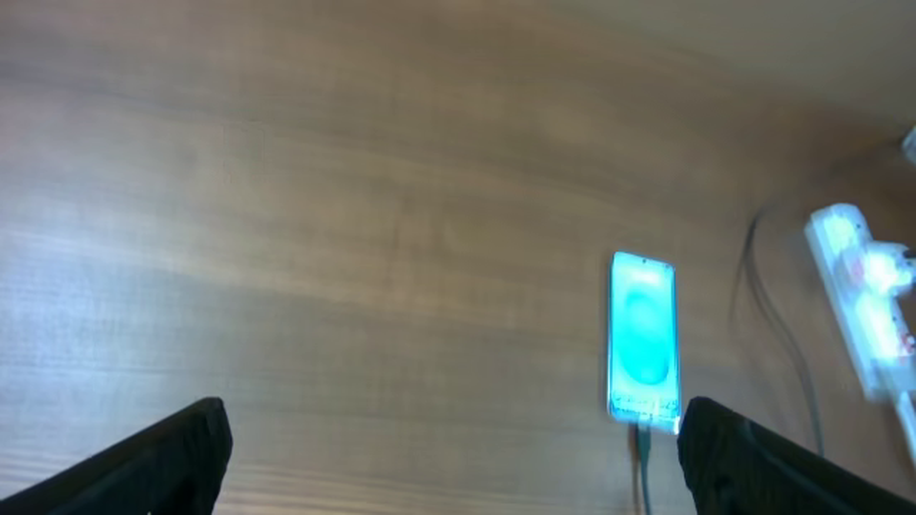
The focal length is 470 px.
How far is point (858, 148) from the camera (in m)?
0.63
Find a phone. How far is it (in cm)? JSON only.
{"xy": [644, 364], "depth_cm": 40.6}
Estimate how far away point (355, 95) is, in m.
0.42
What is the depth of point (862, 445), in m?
0.46
